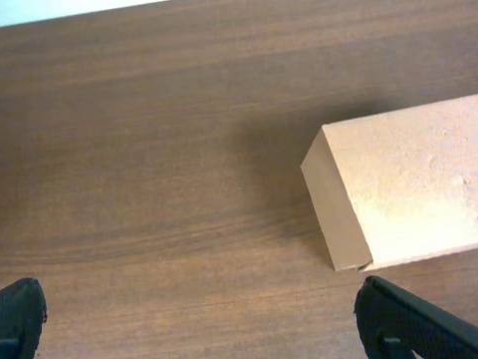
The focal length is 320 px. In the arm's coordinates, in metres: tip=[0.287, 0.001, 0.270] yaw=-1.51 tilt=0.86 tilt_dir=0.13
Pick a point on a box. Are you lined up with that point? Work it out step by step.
Box: at (414, 170)
Spot straight below the gripper: (222, 312)
Gap right in the picture ≈ 0.177 m
Gap up in the picture ≈ 0.118 m
Picture right, in the arm's axes = (cos(yaw), sin(yaw)) = (cos(-1.51), sin(-1.51)) = (0.061, -0.998)
Picture up, in the arm's axes = (-sin(yaw), cos(yaw)) = (0.998, 0.061)
Move = gap right · picture right + gap up · picture up = 0.177 · (0.061, -0.998) + 0.118 · (0.998, 0.061) = (0.129, -0.169) m
Goal = tip + move = (0.287, 0.001) + (0.129, -0.169) = (0.416, -0.168) m
Length of the move = √(0.129² + (-0.169)²) = 0.213 m
Lined up (within 0.02 m)? 0.213 ≥ 0.02, so no
